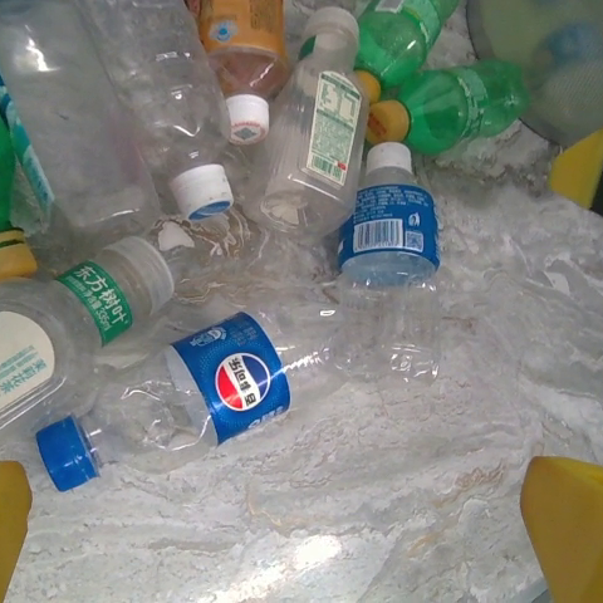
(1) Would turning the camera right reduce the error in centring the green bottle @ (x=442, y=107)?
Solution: yes
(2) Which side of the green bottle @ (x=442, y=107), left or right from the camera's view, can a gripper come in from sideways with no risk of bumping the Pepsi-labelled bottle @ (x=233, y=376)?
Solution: right
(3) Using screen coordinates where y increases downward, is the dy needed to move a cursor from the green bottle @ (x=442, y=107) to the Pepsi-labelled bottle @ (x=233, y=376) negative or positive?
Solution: positive
